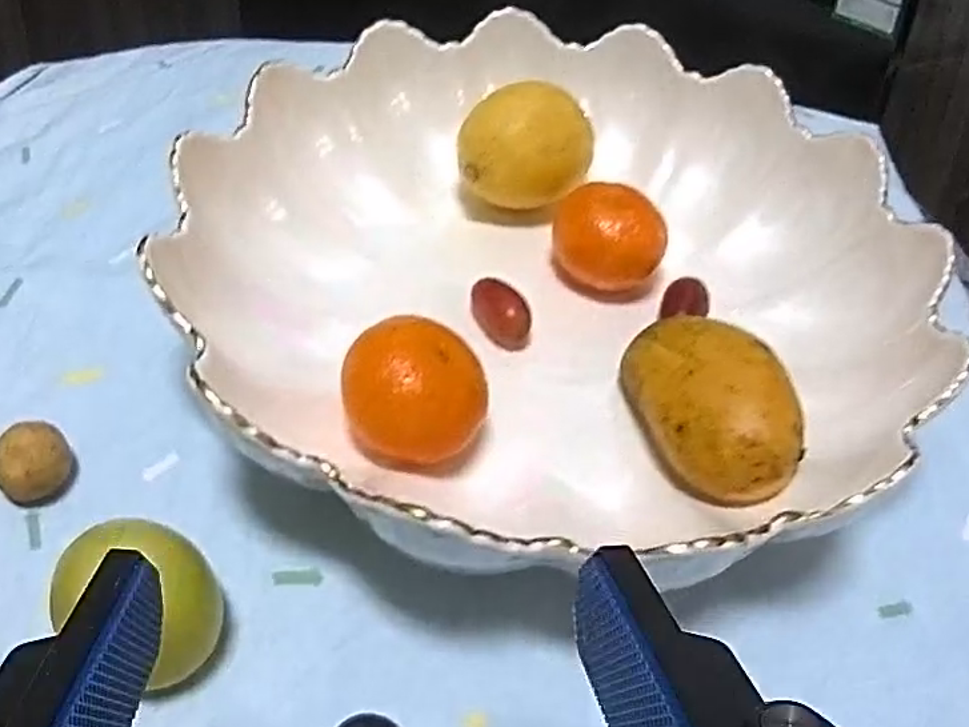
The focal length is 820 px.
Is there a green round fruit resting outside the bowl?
Yes, a green round fruit rests on the cloth outside the bowl.
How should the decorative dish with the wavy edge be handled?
It should be supported steadily and moved gently, keeping it level so that its contents do not roll out and its delicate edge is not chipped.
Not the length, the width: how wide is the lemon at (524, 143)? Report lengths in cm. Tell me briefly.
About 5.7 centimetres, judging by the image.
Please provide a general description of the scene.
A white, scalloped bowl with a shiny metallic rim stands on a light blue cloth scattered with small coloured dashes, and it holds several fruits in orange, yellow and dark red. A green round fruit and a small tan round item lie on the cloth to the left of the bowl. Two dark gripper fingers with ridged blue surfaces extend into the view from the bottom.
